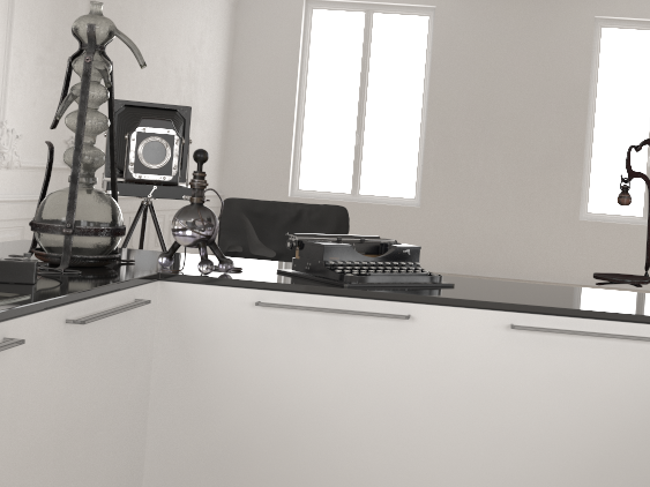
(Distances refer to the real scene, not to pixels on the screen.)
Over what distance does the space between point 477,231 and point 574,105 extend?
2.04 m

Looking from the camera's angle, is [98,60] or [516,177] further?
[516,177]

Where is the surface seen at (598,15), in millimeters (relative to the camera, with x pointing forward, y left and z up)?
(12653, -3492, 2911)

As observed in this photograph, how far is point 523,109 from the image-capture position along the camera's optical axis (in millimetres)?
12887

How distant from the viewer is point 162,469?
2579 mm

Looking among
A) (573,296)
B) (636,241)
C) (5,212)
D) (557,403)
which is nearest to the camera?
(557,403)

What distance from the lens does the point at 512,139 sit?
12.9 metres

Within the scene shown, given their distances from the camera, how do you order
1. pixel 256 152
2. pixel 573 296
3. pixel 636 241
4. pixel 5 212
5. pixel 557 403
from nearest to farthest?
pixel 557 403 → pixel 573 296 → pixel 5 212 → pixel 636 241 → pixel 256 152

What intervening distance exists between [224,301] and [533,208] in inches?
426

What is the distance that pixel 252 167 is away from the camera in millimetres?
13571

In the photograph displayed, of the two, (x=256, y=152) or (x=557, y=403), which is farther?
(x=256, y=152)

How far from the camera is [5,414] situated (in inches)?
72.5

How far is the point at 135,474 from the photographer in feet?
8.31

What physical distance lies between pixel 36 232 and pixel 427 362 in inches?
39.2

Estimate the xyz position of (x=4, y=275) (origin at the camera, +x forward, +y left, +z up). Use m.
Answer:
(2.15, 0.65, -0.06)

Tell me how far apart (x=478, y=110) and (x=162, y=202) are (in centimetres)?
429

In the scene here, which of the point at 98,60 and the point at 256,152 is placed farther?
the point at 256,152

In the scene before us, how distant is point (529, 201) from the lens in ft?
42.5

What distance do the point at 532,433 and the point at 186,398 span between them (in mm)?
842

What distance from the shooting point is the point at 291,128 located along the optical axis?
44.1ft

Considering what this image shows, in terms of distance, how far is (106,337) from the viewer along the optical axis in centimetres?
226

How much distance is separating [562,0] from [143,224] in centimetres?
810

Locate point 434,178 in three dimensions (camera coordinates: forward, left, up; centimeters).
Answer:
(1315, -142, 85)
